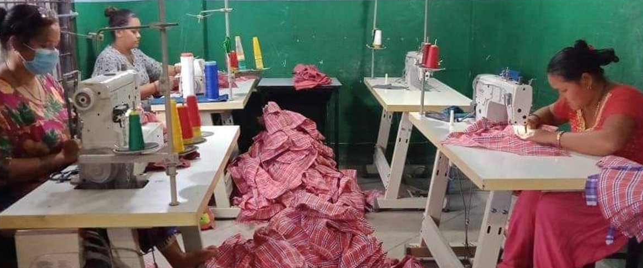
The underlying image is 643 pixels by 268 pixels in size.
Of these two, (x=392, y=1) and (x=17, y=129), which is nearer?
(x=17, y=129)

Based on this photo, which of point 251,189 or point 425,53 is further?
point 251,189

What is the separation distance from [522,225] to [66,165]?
174 cm

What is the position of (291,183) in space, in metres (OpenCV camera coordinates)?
(-0.17, 0.29, 3.31)

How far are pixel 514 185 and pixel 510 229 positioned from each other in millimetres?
759

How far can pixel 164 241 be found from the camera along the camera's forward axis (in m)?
2.09

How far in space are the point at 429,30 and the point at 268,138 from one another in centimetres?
173

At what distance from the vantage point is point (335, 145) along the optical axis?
14.5 feet

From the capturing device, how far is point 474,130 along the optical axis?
226cm

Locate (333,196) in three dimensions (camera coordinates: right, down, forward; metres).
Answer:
(0.07, 0.37, 3.35)

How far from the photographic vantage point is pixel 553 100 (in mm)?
3269

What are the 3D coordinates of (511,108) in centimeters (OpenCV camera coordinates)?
(76, -10, 229)

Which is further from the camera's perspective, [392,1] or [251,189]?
[392,1]

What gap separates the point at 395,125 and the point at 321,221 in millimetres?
2244

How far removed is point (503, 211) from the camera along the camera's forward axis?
2.01 meters

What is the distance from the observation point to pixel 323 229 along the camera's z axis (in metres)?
2.57

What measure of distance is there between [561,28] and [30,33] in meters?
2.70

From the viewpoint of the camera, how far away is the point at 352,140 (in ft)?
15.7

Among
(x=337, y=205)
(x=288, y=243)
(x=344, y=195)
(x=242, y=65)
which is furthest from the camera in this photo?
(x=242, y=65)

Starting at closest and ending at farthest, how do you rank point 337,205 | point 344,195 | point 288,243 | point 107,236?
point 107,236 < point 288,243 < point 337,205 < point 344,195

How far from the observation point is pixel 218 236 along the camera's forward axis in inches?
125

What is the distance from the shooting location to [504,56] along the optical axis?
4.05m

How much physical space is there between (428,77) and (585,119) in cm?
144
